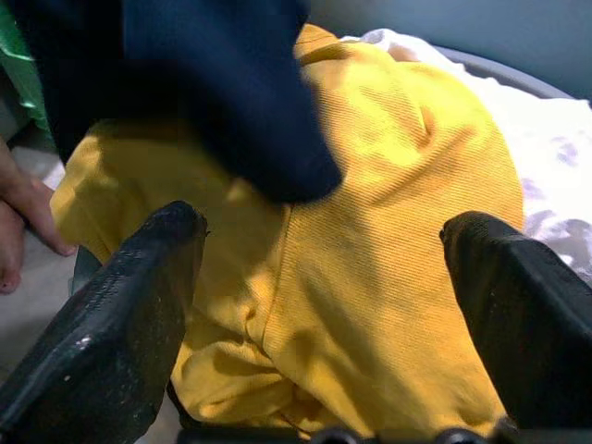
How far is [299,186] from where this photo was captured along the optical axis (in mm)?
125

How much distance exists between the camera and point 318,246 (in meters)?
0.137

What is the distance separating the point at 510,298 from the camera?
72 mm

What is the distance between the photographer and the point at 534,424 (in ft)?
0.217

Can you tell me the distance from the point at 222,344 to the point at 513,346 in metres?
0.108

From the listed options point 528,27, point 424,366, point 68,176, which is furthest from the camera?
point 528,27

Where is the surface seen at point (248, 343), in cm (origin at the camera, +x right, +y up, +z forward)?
(-1.8, -5.0, 14.5)

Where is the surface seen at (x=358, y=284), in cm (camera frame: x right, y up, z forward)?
(2.3, -2.4, 13.1)

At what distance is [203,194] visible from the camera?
14.8cm

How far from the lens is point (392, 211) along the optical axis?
13.1 cm

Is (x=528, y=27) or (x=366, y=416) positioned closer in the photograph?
(x=366, y=416)

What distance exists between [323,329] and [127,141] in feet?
0.370

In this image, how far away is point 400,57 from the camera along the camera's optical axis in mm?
192

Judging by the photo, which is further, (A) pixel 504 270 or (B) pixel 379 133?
(B) pixel 379 133

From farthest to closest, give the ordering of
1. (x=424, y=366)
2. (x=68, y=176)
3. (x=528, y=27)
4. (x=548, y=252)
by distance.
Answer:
(x=528, y=27)
(x=68, y=176)
(x=424, y=366)
(x=548, y=252)

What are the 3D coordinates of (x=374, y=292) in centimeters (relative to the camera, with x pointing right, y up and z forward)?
(2.8, -2.6, 13.0)

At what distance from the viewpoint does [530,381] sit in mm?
67

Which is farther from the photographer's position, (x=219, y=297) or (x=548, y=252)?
(x=219, y=297)

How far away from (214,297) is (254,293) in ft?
0.057

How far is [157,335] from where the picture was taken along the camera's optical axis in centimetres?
6.9

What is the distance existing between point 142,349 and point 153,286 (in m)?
0.011

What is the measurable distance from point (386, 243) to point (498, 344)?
56 millimetres

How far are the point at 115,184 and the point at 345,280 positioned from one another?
0.104 metres
